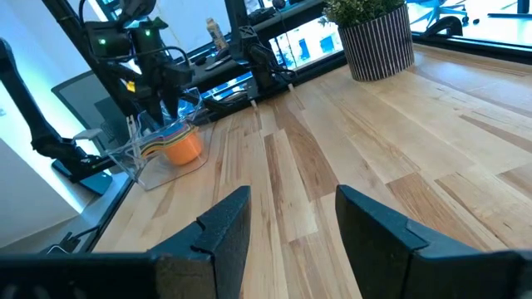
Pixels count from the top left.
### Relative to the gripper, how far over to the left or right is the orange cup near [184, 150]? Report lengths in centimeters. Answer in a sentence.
The lateral offset of the orange cup near [184, 150] from the gripper fingertips is 17.8cm to the left.

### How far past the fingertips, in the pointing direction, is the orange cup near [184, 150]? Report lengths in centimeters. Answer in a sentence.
Only counting the approach direction, the orange cup near [184, 150] is forward of the fingertip plane by 38.7cm.

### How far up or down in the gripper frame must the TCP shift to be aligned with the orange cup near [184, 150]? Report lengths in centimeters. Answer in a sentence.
The up/down offset of the orange cup near [184, 150] from the tool axis, in the gripper's own frame, is 12.5cm down.

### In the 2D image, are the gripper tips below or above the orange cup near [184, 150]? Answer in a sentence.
The gripper tips appear below the orange cup near [184, 150] in the 2D image.

